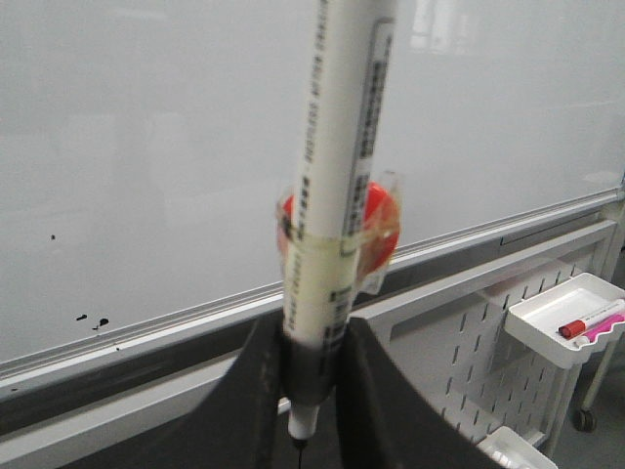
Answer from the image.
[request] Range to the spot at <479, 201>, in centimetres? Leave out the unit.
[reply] 45.7
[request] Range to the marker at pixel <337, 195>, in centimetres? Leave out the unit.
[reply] 8.8
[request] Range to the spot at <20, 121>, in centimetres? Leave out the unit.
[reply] 20.7
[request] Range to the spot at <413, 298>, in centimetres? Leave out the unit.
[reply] 43.5
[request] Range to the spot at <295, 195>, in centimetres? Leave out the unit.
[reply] 9.5
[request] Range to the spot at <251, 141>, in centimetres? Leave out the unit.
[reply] 28.0
